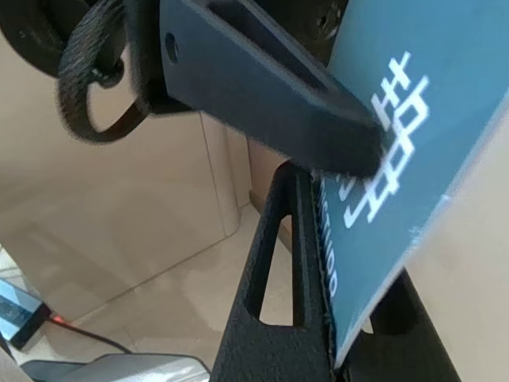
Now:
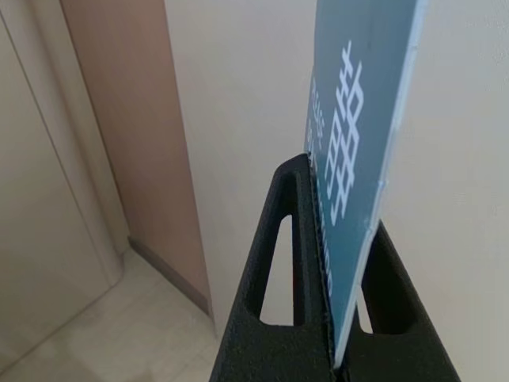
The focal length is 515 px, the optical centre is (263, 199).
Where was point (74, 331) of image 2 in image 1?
[186, 272]
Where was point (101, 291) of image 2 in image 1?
[217, 239]
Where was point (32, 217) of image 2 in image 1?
[167, 158]
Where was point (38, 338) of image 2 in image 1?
[154, 272]
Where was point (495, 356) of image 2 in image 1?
out of view
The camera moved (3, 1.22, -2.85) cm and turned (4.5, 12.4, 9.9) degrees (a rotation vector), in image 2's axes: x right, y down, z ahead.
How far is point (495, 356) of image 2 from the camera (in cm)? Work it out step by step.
Match in image 1: out of view, so can't triangulate
Depth ≈ 49.2 cm
